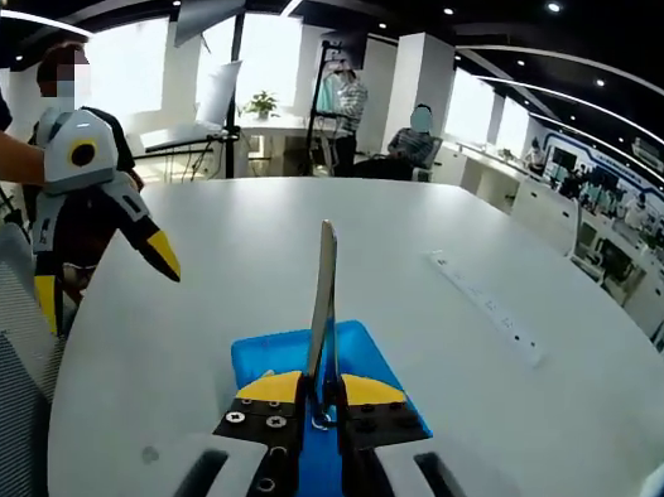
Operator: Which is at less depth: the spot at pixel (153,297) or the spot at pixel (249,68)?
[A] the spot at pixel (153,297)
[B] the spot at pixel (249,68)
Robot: A
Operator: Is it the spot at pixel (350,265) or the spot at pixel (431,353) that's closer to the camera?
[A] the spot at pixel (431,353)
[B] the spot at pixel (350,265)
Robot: A
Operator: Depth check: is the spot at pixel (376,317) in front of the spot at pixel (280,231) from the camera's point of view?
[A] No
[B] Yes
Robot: B
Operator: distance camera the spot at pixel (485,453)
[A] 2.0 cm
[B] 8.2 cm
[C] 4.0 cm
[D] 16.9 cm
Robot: D
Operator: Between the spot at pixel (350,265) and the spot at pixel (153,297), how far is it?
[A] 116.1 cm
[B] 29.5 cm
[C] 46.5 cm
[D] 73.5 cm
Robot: B
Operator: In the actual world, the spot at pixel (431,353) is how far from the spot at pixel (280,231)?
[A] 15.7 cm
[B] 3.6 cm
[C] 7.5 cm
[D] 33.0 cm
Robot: D
